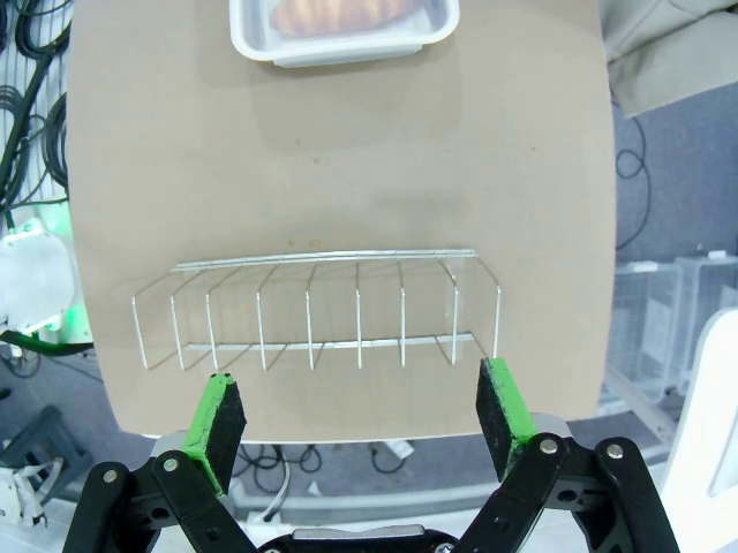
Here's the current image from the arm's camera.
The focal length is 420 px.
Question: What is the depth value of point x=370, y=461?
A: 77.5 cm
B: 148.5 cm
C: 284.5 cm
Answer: B

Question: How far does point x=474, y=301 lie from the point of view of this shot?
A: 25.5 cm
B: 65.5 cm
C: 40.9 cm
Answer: C

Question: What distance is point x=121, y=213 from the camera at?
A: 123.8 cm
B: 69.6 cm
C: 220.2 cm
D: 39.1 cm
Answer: D

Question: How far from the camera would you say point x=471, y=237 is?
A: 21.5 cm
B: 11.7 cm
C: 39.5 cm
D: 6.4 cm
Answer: C

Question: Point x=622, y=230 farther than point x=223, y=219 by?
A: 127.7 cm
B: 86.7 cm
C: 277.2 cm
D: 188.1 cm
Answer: B

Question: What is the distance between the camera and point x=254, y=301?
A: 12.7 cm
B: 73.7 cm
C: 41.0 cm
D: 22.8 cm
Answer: C

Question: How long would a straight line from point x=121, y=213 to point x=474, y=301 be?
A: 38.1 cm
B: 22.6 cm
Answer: A

